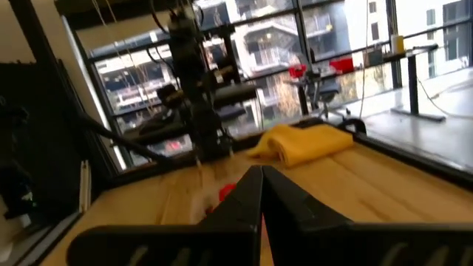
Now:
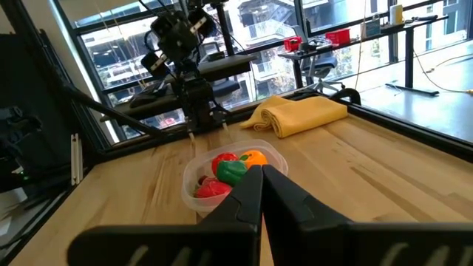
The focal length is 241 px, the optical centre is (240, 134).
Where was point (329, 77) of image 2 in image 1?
[334, 102]
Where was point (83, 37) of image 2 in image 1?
[96, 64]
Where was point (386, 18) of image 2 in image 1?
[387, 47]
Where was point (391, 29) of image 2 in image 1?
[393, 57]
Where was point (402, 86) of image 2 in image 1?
[407, 111]
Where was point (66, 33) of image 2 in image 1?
[81, 61]
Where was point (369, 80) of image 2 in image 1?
[374, 105]
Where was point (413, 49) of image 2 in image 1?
[416, 75]
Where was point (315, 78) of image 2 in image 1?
[320, 104]
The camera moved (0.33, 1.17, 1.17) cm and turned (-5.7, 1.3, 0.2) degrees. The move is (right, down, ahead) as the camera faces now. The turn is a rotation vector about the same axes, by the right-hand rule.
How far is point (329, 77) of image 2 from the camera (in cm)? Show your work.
Same point in image 1: (334, 102)
Lens distortion: small
With the camera's turn undone = (334, 102) rotated by (5.7, -1.3, -0.2) degrees = (329, 77)
Shift in x = 329 - 329 = 0 px, too small to triangulate
Depth: about 366.9 cm
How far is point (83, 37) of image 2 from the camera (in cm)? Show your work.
Same point in image 1: (96, 64)
Lens distortion: small
With the camera's turn undone = (96, 64) rotated by (5.7, -1.3, -0.2) degrees = (83, 36)
Shift in y = 36 - 37 = -1 px, too small to triangulate
Depth: about 322.8 cm
